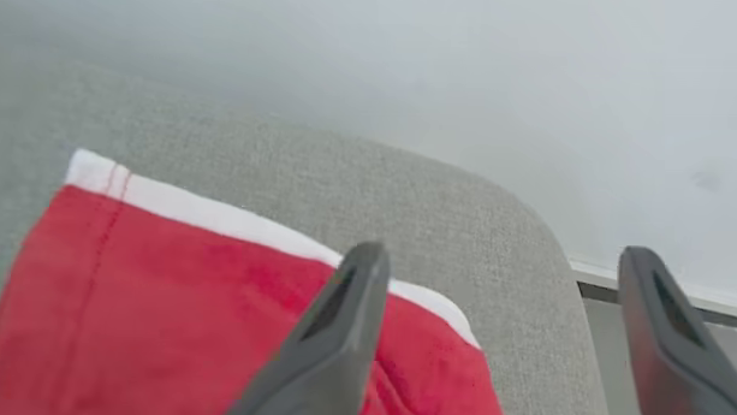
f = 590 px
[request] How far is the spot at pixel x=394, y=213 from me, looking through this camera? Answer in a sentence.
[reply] The camera sees the spot at pixel x=394, y=213 at a depth of 34.3cm.
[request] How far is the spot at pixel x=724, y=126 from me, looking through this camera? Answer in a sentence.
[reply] The camera sees the spot at pixel x=724, y=126 at a depth of 50.8cm.
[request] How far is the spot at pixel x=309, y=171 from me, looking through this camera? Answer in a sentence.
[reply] The camera sees the spot at pixel x=309, y=171 at a depth of 33.5cm.
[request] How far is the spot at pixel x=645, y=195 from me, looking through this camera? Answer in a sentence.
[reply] The camera sees the spot at pixel x=645, y=195 at a depth of 60.8cm.
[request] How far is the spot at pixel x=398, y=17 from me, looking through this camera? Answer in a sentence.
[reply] The camera sees the spot at pixel x=398, y=17 at a depth of 43.3cm.
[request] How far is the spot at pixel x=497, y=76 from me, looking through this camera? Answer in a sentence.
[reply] The camera sees the spot at pixel x=497, y=76 at a depth of 47.6cm.
